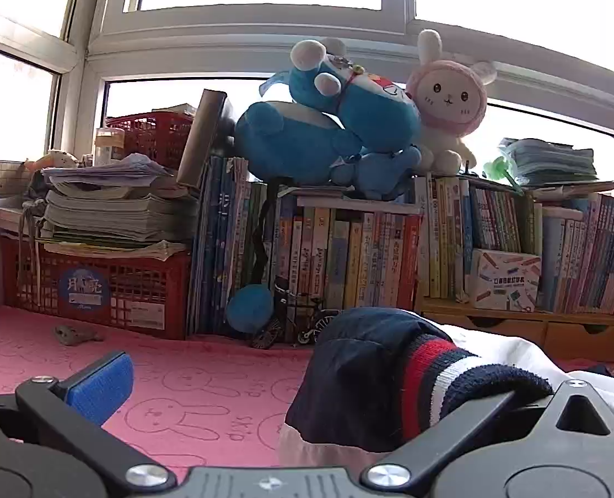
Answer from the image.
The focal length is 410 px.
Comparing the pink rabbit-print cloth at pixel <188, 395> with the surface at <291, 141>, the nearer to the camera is the pink rabbit-print cloth at pixel <188, 395>.
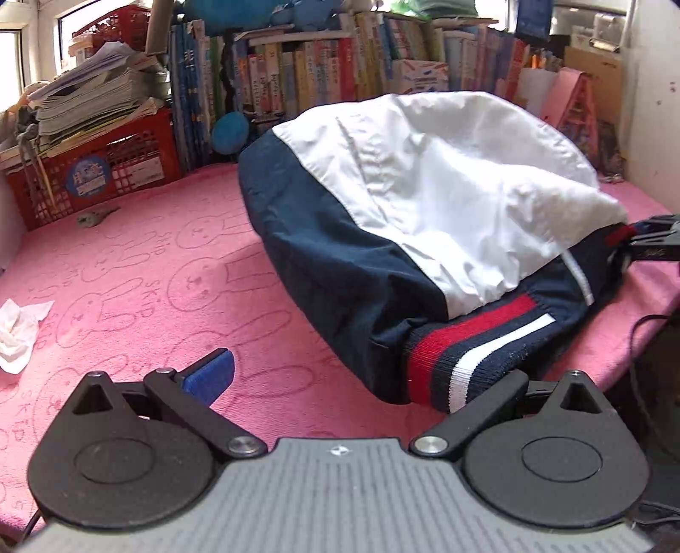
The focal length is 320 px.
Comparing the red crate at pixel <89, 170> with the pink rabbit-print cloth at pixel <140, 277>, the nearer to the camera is the pink rabbit-print cloth.
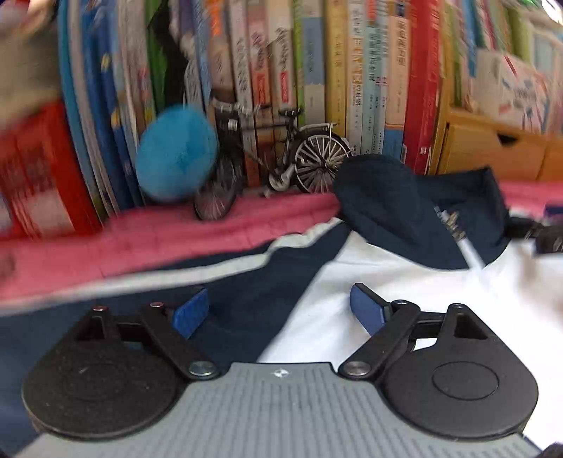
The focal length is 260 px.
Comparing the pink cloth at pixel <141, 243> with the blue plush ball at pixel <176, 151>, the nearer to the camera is the blue plush ball.
